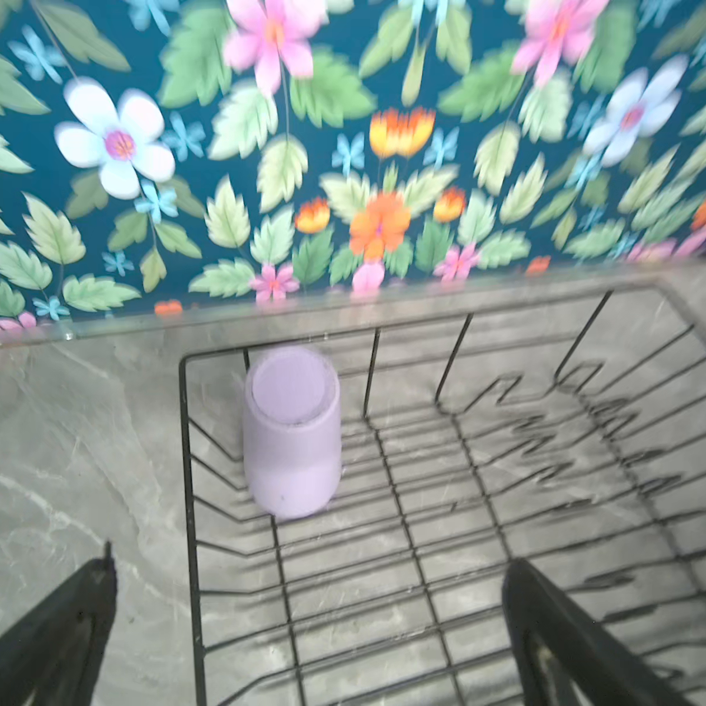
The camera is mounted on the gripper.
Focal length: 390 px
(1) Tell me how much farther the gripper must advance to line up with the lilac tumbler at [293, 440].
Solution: 0.132 meters
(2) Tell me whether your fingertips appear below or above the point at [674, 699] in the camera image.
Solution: above
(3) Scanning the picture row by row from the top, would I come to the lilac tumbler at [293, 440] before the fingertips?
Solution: yes
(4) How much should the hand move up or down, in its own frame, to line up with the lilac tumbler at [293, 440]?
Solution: down 0.062 meters
